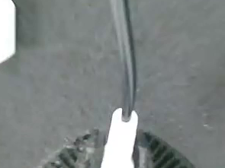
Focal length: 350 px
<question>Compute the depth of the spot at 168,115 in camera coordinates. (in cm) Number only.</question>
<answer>20.0</answer>
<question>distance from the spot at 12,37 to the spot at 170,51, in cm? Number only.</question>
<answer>8.2</answer>
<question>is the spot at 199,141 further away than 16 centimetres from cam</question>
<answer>Yes.</answer>
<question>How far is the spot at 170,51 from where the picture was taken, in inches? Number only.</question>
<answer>7.2</answer>
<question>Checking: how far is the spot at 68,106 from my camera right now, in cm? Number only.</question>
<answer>20.4</answer>
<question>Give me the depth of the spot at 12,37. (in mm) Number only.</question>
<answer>184</answer>
